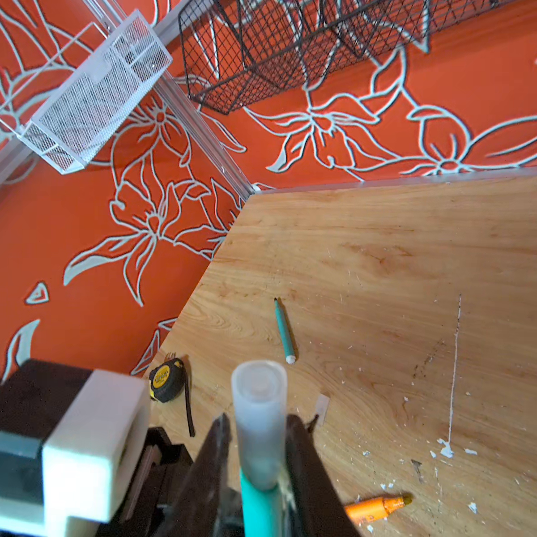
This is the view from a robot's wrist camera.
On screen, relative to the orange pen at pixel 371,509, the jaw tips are higher.
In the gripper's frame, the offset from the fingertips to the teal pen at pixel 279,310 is 4.6 cm right, 22.7 cm down and 37.6 cm forward.
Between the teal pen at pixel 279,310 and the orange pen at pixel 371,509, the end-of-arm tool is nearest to the orange pen.
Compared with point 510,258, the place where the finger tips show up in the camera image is lower.
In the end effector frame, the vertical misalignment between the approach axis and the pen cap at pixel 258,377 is 2.4 cm up.
